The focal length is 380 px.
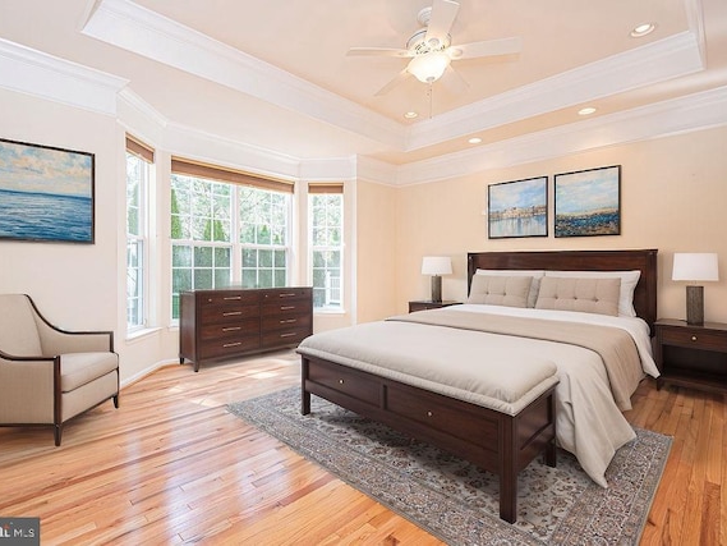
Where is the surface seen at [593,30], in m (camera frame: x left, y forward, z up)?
(-1.77, 2.95, 1.87)

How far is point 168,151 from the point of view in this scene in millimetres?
4297

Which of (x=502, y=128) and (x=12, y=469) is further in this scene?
(x=502, y=128)

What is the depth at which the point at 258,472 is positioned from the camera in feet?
7.10

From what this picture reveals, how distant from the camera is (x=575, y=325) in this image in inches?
119

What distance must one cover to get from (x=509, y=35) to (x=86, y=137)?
359cm

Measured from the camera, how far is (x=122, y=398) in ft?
10.8

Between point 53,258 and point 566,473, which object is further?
point 53,258

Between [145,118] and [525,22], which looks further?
[145,118]

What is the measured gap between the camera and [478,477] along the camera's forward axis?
2.09 m

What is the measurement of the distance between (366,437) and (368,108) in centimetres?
352

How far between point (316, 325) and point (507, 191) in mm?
3200

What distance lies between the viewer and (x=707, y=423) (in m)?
2.78

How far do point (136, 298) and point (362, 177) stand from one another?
10.9 ft

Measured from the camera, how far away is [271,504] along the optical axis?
188 centimetres

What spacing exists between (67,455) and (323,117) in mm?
3576

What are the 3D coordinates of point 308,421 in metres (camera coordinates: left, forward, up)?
(0.41, 2.84, -1.11)

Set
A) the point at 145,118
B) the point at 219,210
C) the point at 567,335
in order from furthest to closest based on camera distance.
the point at 219,210, the point at 145,118, the point at 567,335

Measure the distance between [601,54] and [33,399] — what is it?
5033mm

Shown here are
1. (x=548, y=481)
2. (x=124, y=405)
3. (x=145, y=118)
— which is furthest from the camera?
(x=145, y=118)

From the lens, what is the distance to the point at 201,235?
4725 millimetres

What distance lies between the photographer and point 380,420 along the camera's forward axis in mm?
2370

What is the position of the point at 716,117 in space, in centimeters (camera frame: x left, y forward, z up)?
(-322, 350, 142)
